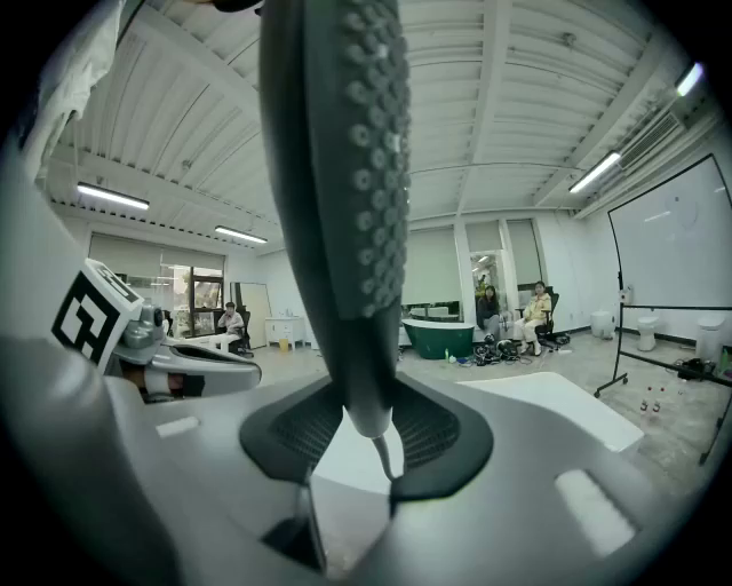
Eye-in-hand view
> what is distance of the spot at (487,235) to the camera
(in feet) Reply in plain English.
It's about 9.7 feet away.
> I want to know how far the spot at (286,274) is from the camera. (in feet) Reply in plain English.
Depth: 14.2 feet.
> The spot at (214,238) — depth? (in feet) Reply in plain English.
Depth: 11.1 feet.
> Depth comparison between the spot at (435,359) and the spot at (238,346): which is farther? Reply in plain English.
the spot at (238,346)
